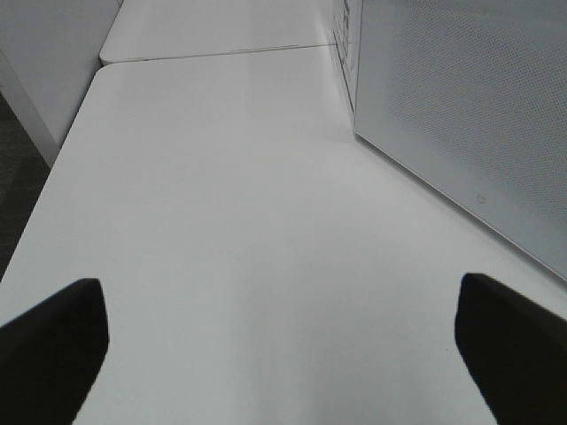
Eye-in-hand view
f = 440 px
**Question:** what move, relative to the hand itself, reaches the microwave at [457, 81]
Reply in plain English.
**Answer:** For the jaws to reach the microwave at [457, 81], they need to travel 148 mm right, 30 mm up and 265 mm forward.

